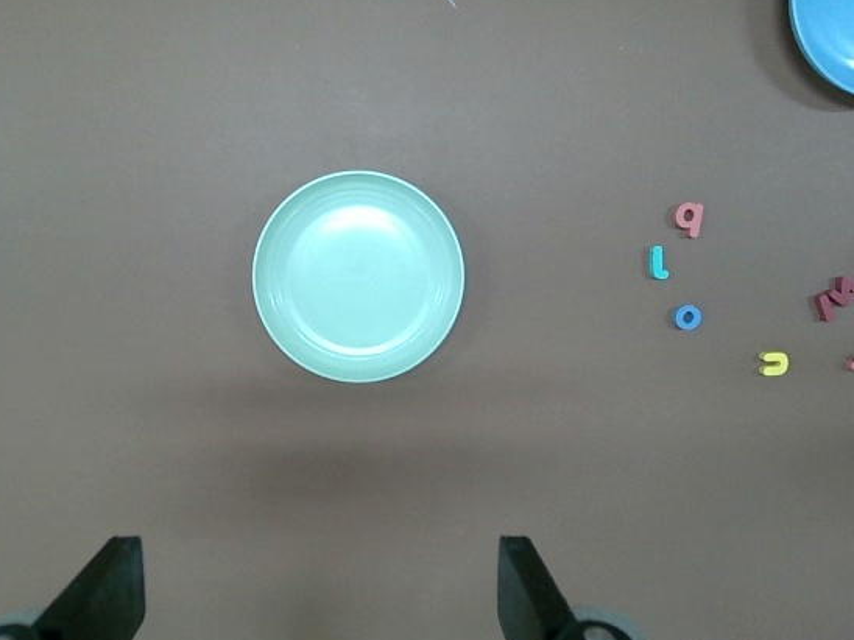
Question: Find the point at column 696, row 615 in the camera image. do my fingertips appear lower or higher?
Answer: higher

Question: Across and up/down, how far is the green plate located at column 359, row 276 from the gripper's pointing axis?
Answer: right 0.9cm, up 6.9cm

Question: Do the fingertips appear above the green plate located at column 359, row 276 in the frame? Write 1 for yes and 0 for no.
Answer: 0

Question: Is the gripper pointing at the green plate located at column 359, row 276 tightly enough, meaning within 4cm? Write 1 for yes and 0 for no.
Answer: 0

